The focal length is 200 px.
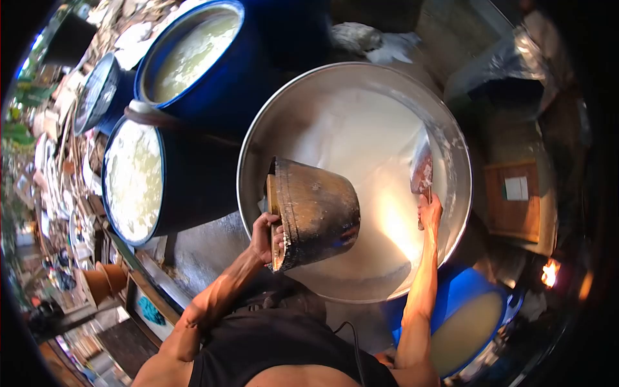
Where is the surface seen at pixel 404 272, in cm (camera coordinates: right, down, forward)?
(41.2, 30.6, 63.0)

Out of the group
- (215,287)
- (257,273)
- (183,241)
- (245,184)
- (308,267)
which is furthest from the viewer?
(183,241)

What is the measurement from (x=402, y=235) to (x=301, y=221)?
1.679 ft

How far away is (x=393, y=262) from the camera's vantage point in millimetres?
695

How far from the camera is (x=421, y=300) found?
363 millimetres

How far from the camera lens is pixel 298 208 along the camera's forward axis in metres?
0.409

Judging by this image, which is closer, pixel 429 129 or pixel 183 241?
pixel 429 129

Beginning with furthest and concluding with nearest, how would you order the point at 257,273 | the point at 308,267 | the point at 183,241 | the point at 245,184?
1. the point at 183,241
2. the point at 308,267
3. the point at 245,184
4. the point at 257,273

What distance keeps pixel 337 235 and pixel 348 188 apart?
0.417 ft

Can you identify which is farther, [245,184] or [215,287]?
[245,184]

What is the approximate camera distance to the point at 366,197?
28.28 inches

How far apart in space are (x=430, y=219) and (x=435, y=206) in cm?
4.4

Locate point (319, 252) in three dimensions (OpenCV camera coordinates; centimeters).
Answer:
(5.0, 12.9, 41.8)

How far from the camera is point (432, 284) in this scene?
37.9 centimetres

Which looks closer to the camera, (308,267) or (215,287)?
(215,287)

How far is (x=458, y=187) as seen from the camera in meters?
0.559

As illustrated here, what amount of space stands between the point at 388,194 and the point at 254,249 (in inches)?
21.18

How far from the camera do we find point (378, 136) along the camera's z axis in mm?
691

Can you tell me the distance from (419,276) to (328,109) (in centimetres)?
64.9

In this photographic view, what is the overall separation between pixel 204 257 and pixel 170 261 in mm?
429

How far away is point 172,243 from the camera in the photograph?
1512 millimetres

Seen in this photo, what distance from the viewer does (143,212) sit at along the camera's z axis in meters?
0.564

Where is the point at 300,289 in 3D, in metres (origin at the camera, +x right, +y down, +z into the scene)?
(0.009, 0.259, 0.488)
